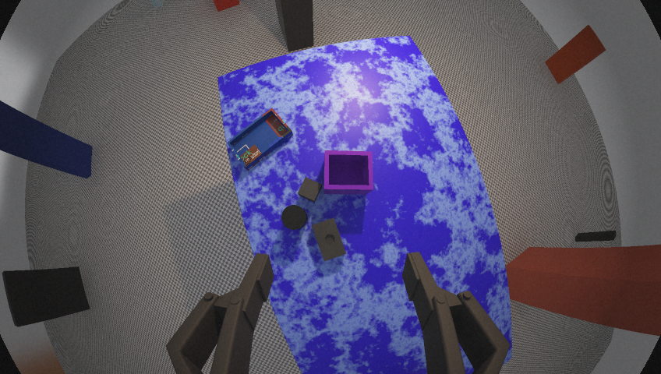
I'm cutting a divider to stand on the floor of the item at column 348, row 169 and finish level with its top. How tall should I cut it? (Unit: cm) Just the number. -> 5.7
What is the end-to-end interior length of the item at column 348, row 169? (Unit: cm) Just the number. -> 7.6
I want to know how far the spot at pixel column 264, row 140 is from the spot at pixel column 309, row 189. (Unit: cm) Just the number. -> 16.2
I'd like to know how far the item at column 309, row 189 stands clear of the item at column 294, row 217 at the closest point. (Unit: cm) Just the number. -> 2.3
